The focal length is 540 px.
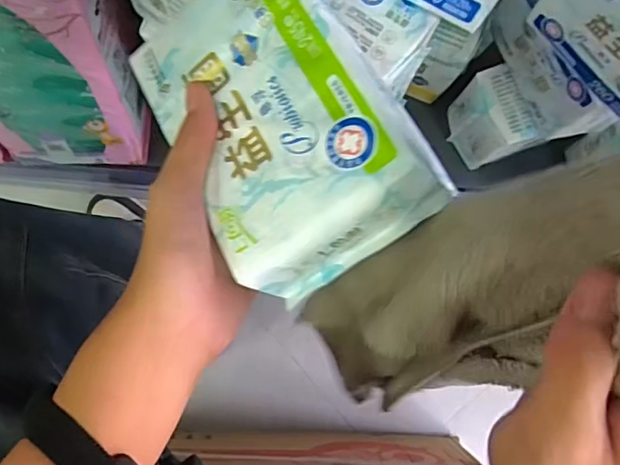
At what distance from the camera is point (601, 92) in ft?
1.55

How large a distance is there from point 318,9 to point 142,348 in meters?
0.19

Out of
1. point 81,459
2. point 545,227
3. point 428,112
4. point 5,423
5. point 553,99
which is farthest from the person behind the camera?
point 428,112

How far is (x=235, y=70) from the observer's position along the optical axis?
29.0 cm

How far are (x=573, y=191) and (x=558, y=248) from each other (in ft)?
0.07

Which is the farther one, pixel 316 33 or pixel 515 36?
pixel 515 36

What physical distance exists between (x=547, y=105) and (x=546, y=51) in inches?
2.07

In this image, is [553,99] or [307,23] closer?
[307,23]

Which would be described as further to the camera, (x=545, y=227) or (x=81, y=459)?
(x=81, y=459)

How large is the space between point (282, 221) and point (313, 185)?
0.02 metres

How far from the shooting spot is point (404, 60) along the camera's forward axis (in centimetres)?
47.7

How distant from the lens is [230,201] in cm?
27.9

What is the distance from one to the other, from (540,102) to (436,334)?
36.3 cm

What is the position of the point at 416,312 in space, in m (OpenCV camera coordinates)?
(0.054, 0.042, 0.282)

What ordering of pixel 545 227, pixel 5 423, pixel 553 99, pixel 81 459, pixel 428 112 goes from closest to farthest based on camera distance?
pixel 545 227 < pixel 81 459 < pixel 5 423 < pixel 553 99 < pixel 428 112

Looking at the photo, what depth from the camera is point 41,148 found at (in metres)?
0.57

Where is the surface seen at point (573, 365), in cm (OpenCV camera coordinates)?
(9.0, 4.7, 19.5)

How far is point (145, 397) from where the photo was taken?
260mm

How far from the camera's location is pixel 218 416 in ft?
2.53

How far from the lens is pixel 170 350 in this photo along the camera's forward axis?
0.868ft

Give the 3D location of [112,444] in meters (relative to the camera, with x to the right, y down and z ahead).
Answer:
(-0.097, 0.103, 0.250)

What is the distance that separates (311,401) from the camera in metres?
0.79
